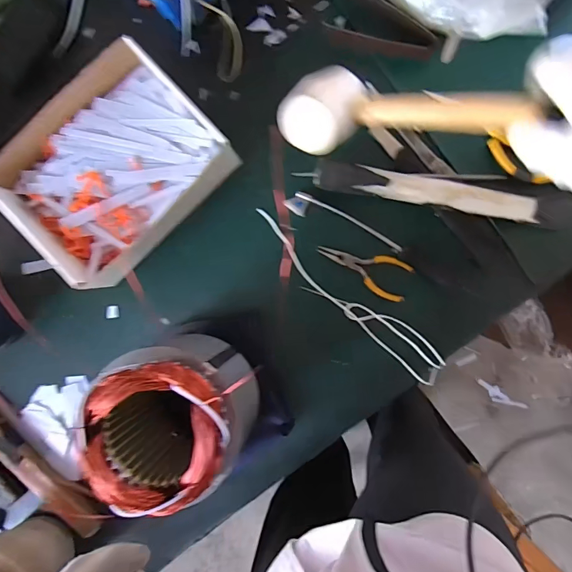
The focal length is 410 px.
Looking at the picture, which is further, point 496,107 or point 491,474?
point 491,474

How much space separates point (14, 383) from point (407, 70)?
0.693 meters

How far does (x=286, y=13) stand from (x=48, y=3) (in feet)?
1.056

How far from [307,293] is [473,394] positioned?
989 mm

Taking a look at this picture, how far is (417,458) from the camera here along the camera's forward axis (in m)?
0.638

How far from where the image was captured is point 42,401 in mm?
577

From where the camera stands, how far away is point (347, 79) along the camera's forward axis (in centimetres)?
32.7

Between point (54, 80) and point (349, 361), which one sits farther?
point (54, 80)

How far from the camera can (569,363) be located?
122.9cm

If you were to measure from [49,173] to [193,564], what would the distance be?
1313mm

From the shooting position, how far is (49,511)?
55.4 centimetres

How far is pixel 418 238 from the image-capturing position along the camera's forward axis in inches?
20.11

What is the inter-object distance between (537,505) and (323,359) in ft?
3.851

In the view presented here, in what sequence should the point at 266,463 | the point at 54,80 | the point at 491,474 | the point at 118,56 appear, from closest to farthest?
the point at 118,56 < the point at 266,463 < the point at 54,80 < the point at 491,474

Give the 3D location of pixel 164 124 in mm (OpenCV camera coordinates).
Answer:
(-147, -197, 513)

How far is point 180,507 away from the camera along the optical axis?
38.4 cm

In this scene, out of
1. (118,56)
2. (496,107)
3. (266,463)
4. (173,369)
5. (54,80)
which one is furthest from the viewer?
(54,80)

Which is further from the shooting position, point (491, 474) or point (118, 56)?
point (491, 474)

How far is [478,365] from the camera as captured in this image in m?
1.254

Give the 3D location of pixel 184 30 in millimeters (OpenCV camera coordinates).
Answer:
(-121, -308, 506)

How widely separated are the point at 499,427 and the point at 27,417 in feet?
4.139

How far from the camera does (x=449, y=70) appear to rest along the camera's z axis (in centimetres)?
56.9

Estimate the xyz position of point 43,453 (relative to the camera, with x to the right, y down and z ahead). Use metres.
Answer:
(-0.319, 0.222, 0.570)
